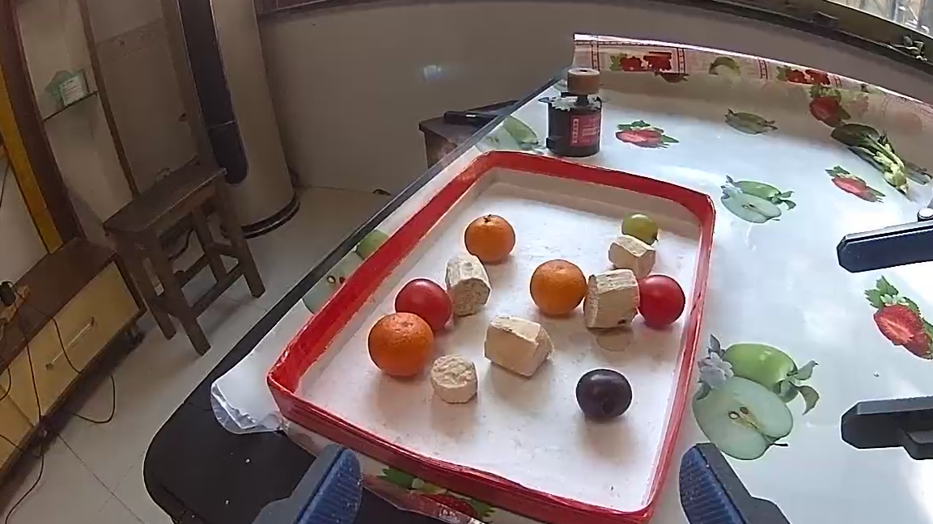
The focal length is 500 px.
| straight-line distance the cork lid seen at column 583, row 79 to the dark plum seen at column 604, row 392 | 14.0 in |
| straight-line distance the wooden stool seen at column 167, row 200 to the green fruit seen at column 638, row 229 | 56.0 in |
| the dark plum width | 1.1 in |
| lens-to-wooden stool distance | 46.5 in |
